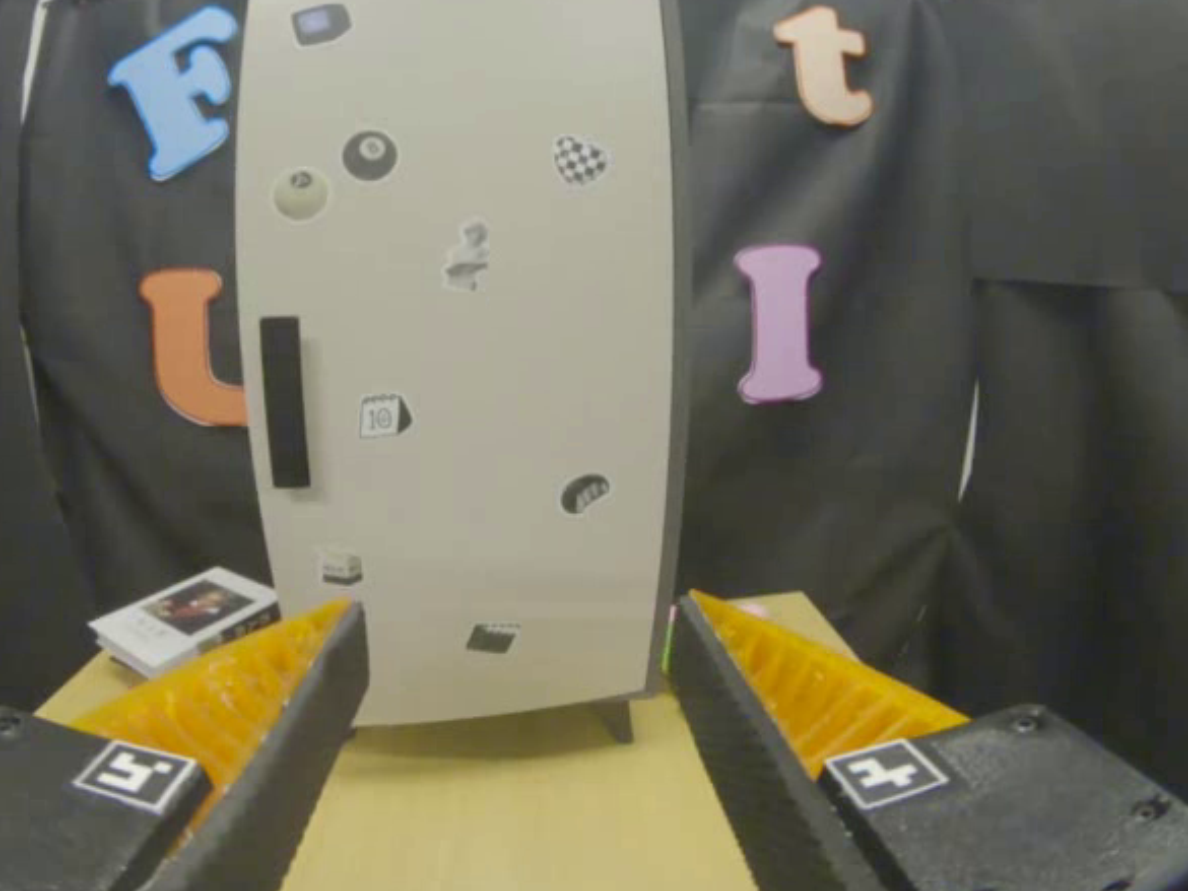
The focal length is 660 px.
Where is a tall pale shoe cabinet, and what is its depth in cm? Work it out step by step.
Location: (466, 346)
Edges: (242, 346), (673, 339)
Size in the image = sqrt((673 - 242)^2 + (346 - 339)^2) = 431 px
True size: about 36.1 cm
Distance from the camera = focal length * true size / size in the image = 660 * 36.1 / 431 = 55.3 cm
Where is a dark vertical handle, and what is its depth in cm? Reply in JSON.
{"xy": [285, 404], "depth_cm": 50.7}
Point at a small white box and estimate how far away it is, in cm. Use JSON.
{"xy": [185, 618], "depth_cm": 74.3}
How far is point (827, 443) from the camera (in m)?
1.082
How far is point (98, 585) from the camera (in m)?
1.064
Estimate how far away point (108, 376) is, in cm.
102.5
